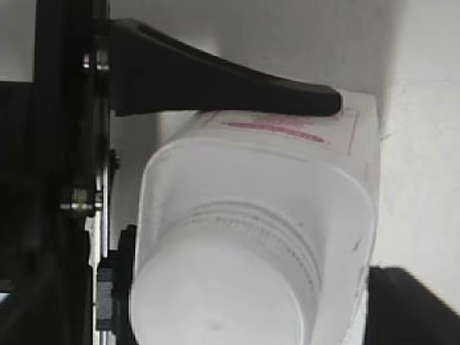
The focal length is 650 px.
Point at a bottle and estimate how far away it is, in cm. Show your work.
Pixel: (259, 202)
Opposite edges: (138, 230), (370, 253)
Apparent span = √((370 − 138)² + (253 − 230)²) = 233 px
True span ≈ 5.5 cm
Depth = focal length × true span ÷ apparent span = 650 × 5.5 ÷ 233 = 15.3 cm
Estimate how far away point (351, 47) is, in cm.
22.8
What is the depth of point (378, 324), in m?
0.110
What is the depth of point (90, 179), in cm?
17.7
